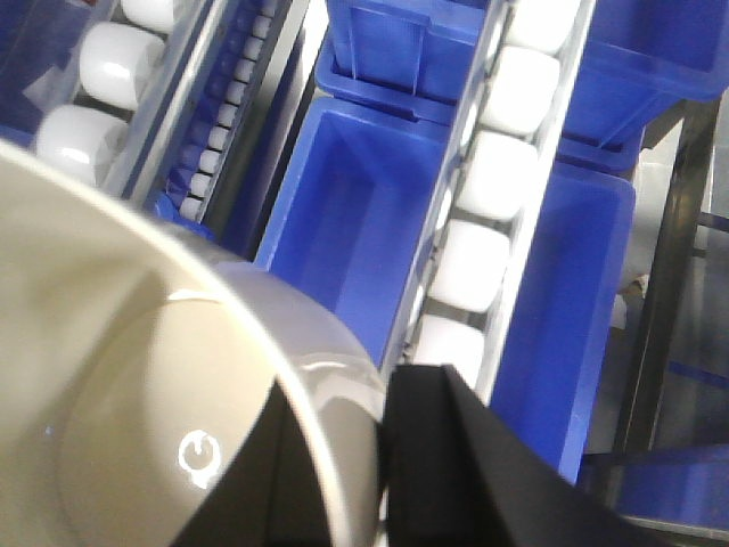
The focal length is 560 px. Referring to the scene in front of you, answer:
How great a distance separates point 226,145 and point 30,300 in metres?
0.638

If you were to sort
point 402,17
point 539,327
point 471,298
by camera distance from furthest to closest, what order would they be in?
point 539,327 → point 402,17 → point 471,298

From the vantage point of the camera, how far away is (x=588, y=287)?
0.580m

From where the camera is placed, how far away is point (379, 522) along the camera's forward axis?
9.5 centimetres

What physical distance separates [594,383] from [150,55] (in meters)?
0.468

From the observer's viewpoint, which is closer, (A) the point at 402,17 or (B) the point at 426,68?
(A) the point at 402,17

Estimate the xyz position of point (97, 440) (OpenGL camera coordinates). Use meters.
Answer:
(-0.080, -0.054, -0.167)

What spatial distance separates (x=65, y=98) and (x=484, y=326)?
0.182 meters

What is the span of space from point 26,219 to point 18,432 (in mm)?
64

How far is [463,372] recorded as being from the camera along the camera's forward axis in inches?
7.69

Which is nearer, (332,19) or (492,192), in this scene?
(492,192)

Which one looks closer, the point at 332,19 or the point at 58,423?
the point at 58,423

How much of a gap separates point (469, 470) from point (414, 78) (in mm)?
514

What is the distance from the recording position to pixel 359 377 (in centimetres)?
11.3

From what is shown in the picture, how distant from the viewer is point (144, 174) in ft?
0.726

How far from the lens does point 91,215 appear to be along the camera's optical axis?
0.135 metres

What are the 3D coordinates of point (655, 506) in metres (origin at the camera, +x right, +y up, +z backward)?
(0.222, -0.193, -0.445)

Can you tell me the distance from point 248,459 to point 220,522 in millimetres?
12

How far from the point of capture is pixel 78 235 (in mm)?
145

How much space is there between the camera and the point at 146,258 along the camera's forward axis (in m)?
0.160

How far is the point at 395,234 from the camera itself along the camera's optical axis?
719mm

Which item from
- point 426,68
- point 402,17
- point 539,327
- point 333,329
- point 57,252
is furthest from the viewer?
point 539,327

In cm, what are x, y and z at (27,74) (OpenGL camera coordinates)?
(-45.6, 24.5, -76.1)
